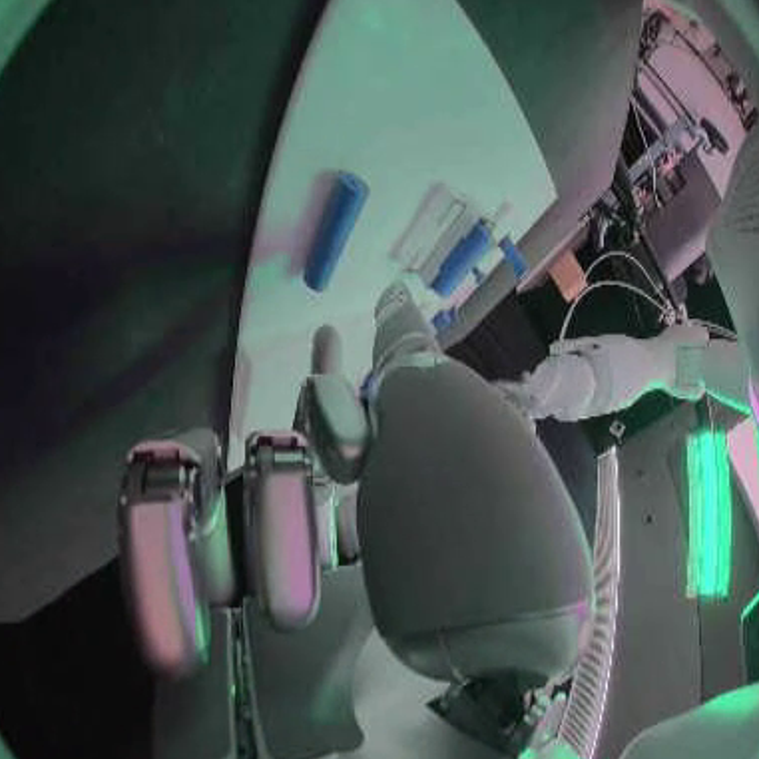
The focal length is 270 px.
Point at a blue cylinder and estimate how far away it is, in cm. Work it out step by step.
Position in the image: (347, 196)
Edges: (314, 290), (355, 175)
Size in the image = sqrt((355 - 314)^2 + (290 - 175)^2) = 122 px
Real size ≈ 5.1 cm
Distance = focal length * real size / size in the image = 270 * 5.1 / 122 = 11.3 cm
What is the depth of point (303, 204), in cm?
10.4
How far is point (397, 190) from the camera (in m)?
0.133
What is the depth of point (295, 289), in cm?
14.6
